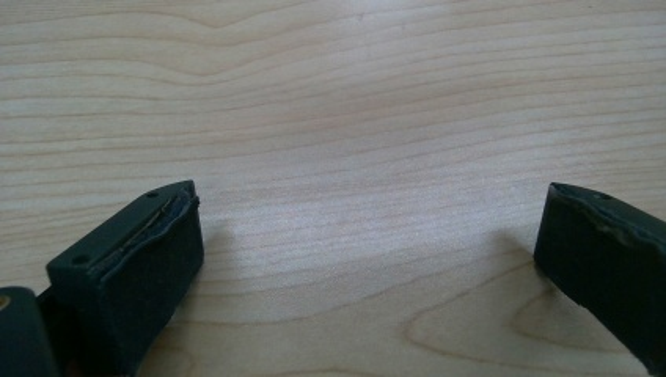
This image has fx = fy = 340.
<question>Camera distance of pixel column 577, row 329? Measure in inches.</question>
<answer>3.7in.</answer>
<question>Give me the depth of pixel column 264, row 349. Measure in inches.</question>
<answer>3.7in.</answer>
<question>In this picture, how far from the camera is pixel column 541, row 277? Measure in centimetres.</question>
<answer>10.1cm.</answer>
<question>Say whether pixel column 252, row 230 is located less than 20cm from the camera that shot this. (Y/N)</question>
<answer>Y.</answer>
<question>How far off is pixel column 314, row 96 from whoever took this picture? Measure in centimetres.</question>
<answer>12.7cm.</answer>
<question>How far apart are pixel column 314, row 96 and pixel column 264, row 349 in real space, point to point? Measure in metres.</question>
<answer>0.086m.</answer>
